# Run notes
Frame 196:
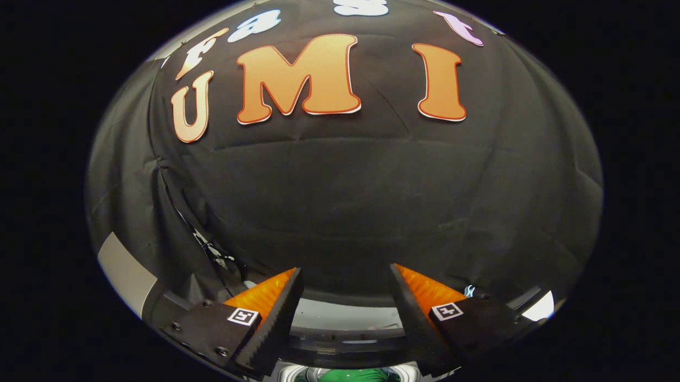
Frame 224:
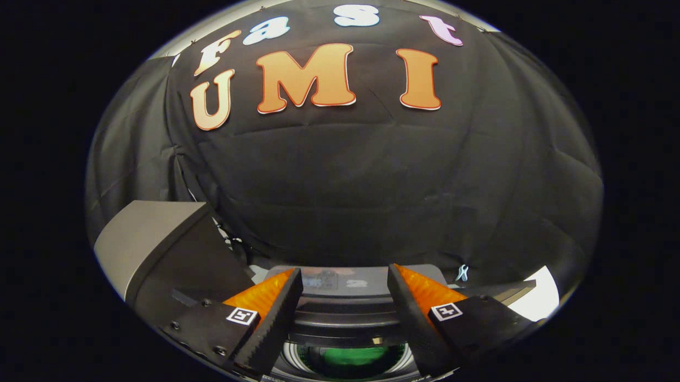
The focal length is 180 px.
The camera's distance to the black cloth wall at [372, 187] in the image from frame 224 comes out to 70.6 cm.
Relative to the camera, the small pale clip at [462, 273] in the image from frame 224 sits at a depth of 85.4 cm.
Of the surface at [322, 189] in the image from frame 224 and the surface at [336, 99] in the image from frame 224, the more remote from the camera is the surface at [322, 189] in the image from frame 224.
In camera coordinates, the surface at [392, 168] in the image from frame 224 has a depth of 65.8 cm.
